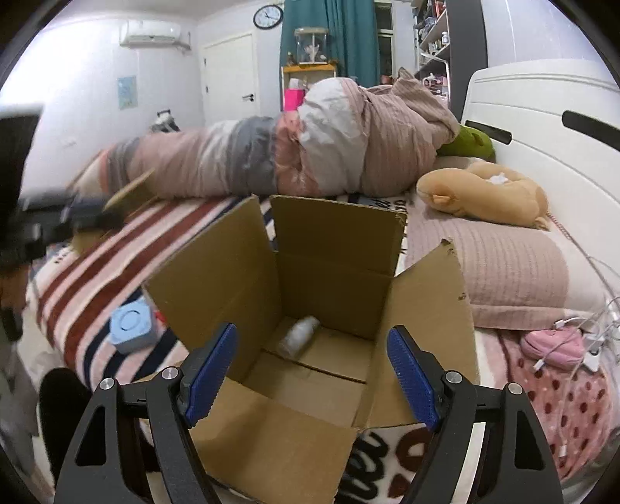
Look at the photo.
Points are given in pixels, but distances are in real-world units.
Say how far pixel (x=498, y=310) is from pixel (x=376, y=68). 288.0 cm
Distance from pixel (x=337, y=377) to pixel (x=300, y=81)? 287.1 cm
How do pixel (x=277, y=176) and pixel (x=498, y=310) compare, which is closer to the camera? pixel (x=498, y=310)
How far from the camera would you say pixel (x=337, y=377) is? 25.2 cm
